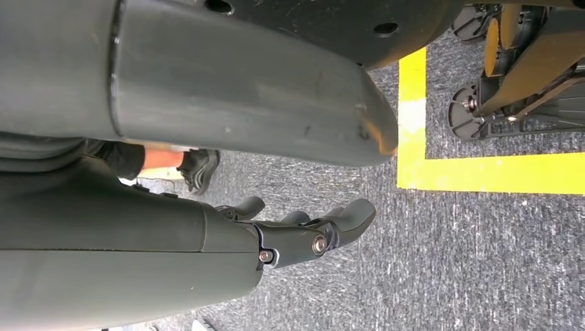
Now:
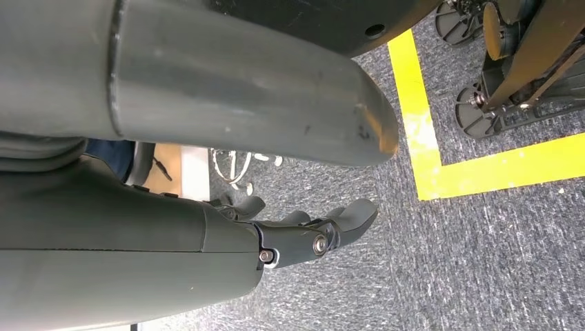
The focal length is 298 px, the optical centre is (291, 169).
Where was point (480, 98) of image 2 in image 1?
[473, 103]
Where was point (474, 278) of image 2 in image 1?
[430, 265]
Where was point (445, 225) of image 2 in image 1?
[416, 214]
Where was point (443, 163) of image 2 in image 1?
[427, 157]
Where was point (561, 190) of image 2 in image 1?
[525, 202]
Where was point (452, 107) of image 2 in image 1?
[447, 104]
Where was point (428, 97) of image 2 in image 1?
[427, 89]
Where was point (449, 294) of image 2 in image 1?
[405, 276]
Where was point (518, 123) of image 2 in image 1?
[503, 132]
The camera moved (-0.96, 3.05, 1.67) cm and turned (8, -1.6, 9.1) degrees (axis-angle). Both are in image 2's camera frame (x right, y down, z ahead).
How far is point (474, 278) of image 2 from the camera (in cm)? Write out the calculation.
Same point in image 1: (430, 265)
Lens distortion: small
Without the rotation = (430, 265) rotated by (-8, 1.6, -9.1) degrees = (466, 289)
Shift in y = 289 − 278 = 11 px
Pixels from centre = 289 − 169 = 120 px
Depth = (focal length × move down − pixels from centre × move ahead) ÷ shift = (298 × 3.05 − 120 × 1.67) ÷ 11 = (908.9 − 200.4) ÷ 11 = 708.5 ÷ 11 = 64.4 cm
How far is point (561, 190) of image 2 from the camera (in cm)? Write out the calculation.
Same point in image 1: (525, 202)
Lens distortion: small
Without the rotation = (525, 202) rotated by (-8, 1.6, -9.1) degrees = (549, 206)
Shift in y = 206 − 190 = 16 px
Pixels from centre = 206 − 169 = 37 px
Depth = (focal length × move down − pixels from centre × move ahead) ÷ shift = (298 × 3.05 − 37 × 1.67) ÷ 16 = (908.9 − 61.79) ÷ 16 = 847.11 ÷ 16 = 52.9 cm
